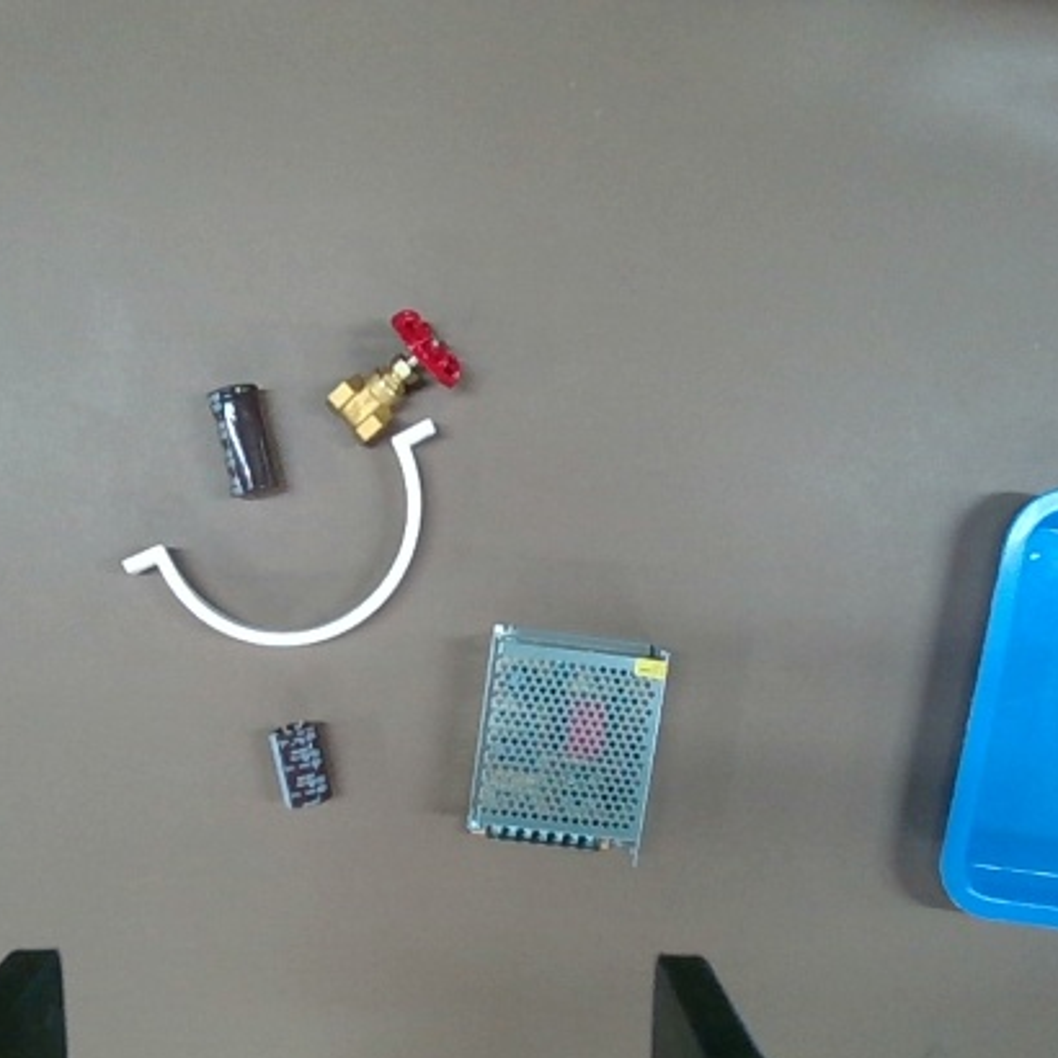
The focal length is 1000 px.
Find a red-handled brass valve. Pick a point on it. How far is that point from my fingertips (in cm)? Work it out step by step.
Where the fingertips would meet: at (358, 1008), depth ≈ 16.4 cm
Red-handled brass valve: at (370, 398), depth ≈ 57.2 cm
Forward = object depth − fingertip depth = 57.2 − 16.4 = 40.8 cm
Right of the fingertips ≈ -1.9 cm
Down from the fingertips ≈ -19.5 cm
Distance = √(forward² + right² + down²) = √(40.8² + (-1.9)² + (-19.5)²) = 45.3 cm
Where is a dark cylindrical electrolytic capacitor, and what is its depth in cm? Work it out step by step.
Position in the image: (238, 406)
Edges: (232, 385), (257, 496)
Size in the image = √((257 − 232)² + (496 − 385)²) = 114 px
True size ≈ 6.4 cm
Distance = focal length × true size / size in the image = 1000 × 6.4 / 114 = 56.1 cm
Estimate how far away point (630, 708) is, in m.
0.580
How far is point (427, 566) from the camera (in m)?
0.608
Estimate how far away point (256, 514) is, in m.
0.603
